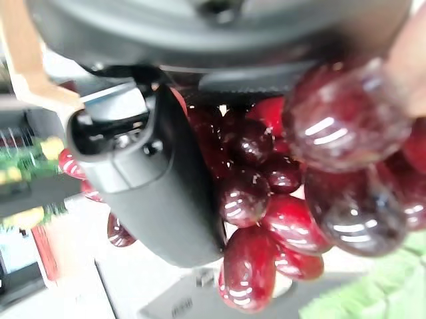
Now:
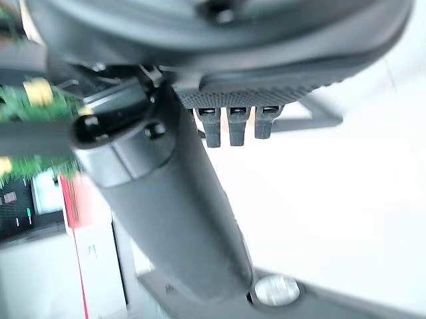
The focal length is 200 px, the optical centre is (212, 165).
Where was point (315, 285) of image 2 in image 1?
hidden
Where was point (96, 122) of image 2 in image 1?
on the gripper
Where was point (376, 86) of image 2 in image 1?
hidden
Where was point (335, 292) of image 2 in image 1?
hidden
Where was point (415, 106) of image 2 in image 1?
hidden
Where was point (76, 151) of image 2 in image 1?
on the gripper
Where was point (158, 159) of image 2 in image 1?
moved
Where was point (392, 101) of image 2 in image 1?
hidden
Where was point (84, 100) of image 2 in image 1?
on the gripper
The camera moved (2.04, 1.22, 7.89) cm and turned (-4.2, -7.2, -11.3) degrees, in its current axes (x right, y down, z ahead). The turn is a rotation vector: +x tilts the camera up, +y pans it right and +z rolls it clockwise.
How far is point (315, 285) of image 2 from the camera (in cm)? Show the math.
In image 1: hidden, so can't triangulate
Depth ≈ 65.4 cm
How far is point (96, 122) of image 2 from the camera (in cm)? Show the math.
In image 1: it moves with the camera, so can't triangulate
Depth ≈ 5.5 cm
